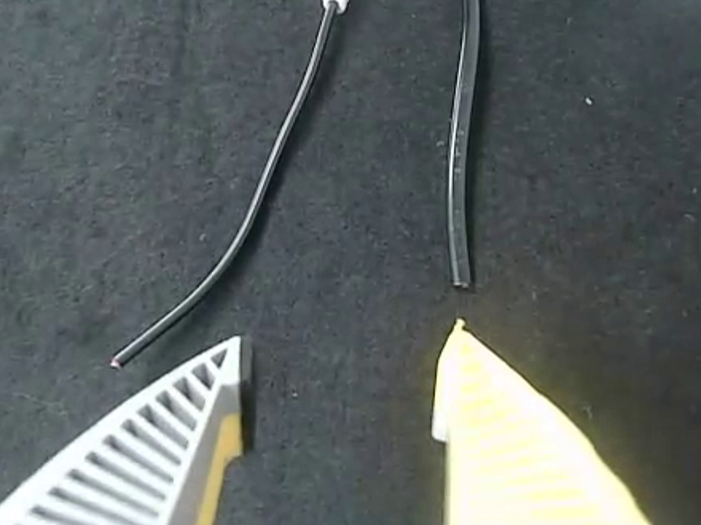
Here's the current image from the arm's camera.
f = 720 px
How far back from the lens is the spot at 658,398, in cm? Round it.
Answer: about 18 centimeters
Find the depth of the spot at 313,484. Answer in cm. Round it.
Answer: about 17 centimeters
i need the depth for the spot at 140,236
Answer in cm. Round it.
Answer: about 20 centimeters
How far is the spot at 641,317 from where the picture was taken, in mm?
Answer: about 185 millimeters
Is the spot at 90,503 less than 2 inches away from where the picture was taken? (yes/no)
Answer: no
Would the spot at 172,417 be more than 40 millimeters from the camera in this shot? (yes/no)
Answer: yes
